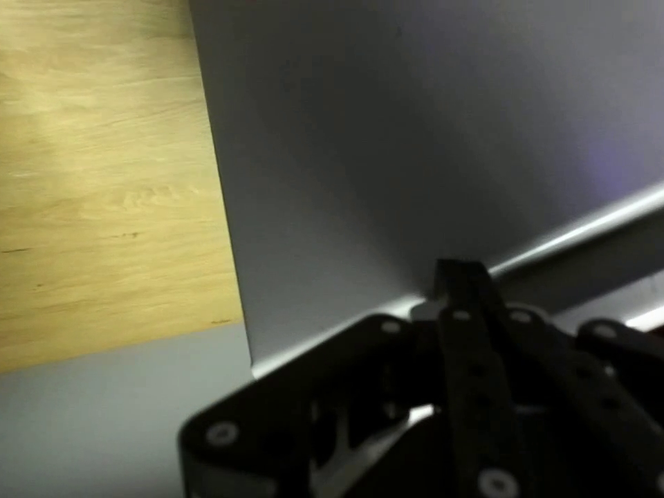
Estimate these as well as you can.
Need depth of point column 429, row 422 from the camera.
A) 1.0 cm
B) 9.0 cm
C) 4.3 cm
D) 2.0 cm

B)

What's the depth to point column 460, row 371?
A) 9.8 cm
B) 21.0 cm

A)

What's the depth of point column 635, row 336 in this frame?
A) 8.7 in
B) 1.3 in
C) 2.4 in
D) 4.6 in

D)

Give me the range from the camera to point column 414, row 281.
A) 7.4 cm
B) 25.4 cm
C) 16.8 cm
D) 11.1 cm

C)

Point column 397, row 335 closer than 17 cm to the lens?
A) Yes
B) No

A)

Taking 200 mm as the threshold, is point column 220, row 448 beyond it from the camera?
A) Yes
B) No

B)

